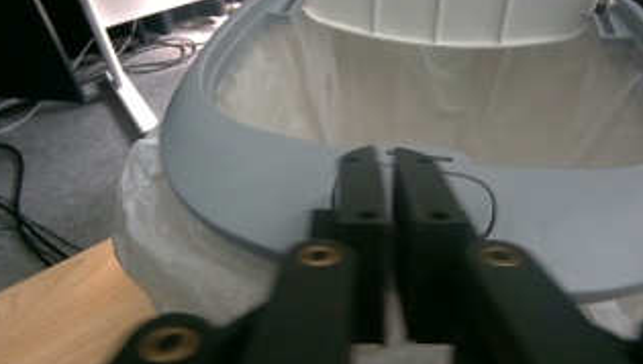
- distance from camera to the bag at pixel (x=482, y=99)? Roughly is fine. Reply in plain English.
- From where the picture was taken, the bag at pixel (x=482, y=99) is about 0.27 m away.
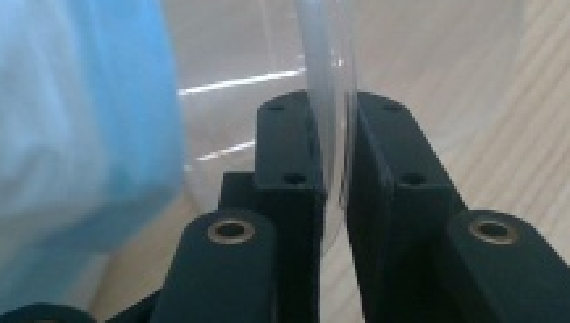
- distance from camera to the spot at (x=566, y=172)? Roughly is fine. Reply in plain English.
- From where the picture was taken, the spot at (x=566, y=172) is about 0.18 m away.
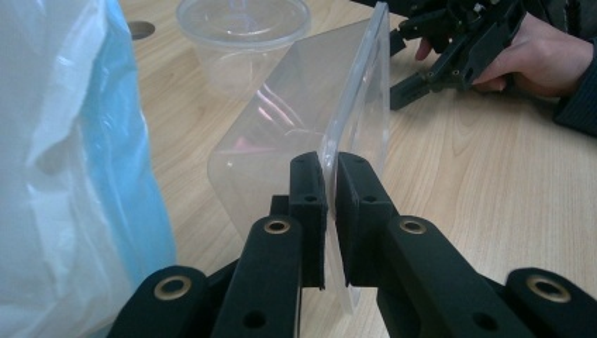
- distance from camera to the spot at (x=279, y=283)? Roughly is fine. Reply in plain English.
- From where the picture was taken, the spot at (x=279, y=283) is about 0.06 m away.
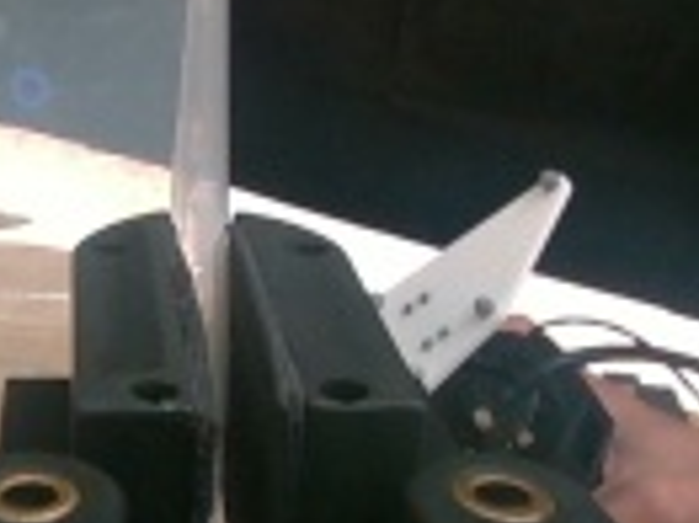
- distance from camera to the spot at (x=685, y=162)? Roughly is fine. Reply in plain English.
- From where the picture was taken, the spot at (x=685, y=162) is about 1.39 m away.
